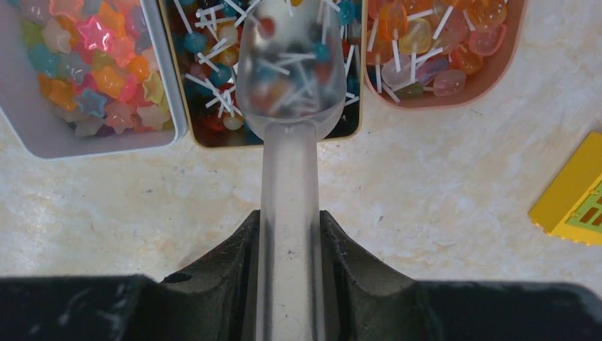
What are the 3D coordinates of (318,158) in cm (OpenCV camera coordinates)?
(1.6, -1.1, 27.3)

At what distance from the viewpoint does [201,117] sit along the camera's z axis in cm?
23.2

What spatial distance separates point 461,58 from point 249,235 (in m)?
0.19

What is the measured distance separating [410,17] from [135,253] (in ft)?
1.05

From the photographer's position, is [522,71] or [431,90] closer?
[431,90]

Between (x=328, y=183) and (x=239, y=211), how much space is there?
8.9cm

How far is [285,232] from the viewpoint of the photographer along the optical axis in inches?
4.61

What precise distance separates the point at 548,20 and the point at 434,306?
29.6 centimetres

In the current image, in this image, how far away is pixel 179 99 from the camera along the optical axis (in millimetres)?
191

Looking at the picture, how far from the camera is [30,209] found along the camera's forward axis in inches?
10.90

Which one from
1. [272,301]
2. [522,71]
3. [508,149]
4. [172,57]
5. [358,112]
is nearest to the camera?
[272,301]

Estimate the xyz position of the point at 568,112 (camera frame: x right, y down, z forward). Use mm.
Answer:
(236, -51, 269)

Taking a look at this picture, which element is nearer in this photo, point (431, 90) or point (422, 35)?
point (422, 35)

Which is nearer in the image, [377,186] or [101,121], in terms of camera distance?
[101,121]

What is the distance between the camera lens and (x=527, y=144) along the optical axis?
0.920 ft

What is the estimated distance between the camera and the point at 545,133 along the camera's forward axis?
0.28m

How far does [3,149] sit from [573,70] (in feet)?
1.55

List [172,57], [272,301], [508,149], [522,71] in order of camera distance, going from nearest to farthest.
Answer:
[272,301]
[172,57]
[522,71]
[508,149]

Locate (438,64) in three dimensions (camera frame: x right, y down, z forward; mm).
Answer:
(95, -73, 211)

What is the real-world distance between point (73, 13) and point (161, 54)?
8.2 centimetres

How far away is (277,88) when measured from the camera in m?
0.13

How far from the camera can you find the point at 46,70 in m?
0.20

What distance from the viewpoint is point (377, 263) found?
0.08 metres
